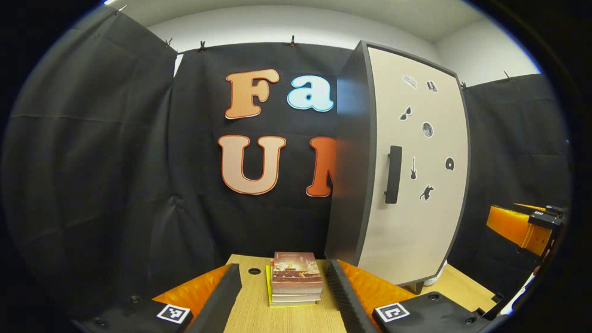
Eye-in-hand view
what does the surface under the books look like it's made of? light-coloured wood
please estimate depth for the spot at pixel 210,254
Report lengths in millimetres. roughly 928 mm
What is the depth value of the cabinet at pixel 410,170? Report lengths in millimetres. roughly 436 mm
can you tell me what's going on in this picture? a gripper with two orange and black fingers is pointed at a small stack of books on a light wooden surface. a cabinet with a pale door covered in stickers stands to the right, partly blocking big colourful letters on a black cloth backdrop. the view is rounded, like it's through a fisheye lens.
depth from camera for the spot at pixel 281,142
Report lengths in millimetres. roughly 917 mm
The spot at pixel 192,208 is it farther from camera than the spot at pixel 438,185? yep
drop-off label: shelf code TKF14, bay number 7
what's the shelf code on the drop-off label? the shelf code is TKF14.
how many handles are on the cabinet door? there's one handle on the door.
